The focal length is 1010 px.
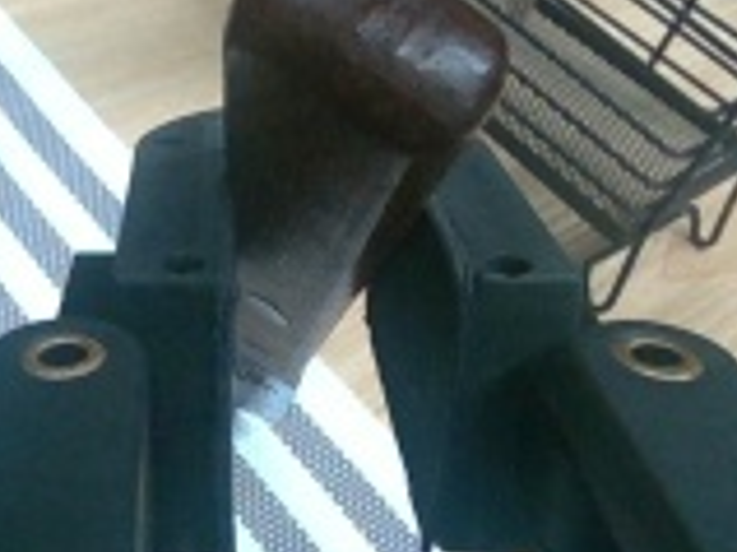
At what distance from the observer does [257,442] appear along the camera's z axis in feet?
0.819

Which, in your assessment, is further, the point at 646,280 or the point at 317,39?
the point at 646,280

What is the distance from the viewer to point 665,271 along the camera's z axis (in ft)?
1.130

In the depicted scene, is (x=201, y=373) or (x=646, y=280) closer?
(x=201, y=373)

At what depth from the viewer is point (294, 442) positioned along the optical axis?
253mm

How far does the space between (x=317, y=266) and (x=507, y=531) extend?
0.092 feet

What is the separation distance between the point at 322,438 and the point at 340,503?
17mm

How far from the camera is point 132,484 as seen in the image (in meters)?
0.059

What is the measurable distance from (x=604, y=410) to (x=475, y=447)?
0.60 inches

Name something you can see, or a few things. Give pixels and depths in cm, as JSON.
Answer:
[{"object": "knife", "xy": [336, 109], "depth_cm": 7.4}]

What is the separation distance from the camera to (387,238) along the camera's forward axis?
8.9 cm

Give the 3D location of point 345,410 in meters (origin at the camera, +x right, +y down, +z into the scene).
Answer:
(-0.007, 0.034, 0.265)

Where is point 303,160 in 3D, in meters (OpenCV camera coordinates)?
(-0.005, -0.009, 0.081)

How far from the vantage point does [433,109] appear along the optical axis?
0.238 feet

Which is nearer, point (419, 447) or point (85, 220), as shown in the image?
point (419, 447)

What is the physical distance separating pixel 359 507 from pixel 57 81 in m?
0.160

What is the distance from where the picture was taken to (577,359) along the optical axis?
0.077 meters

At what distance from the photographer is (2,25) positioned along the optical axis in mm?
314
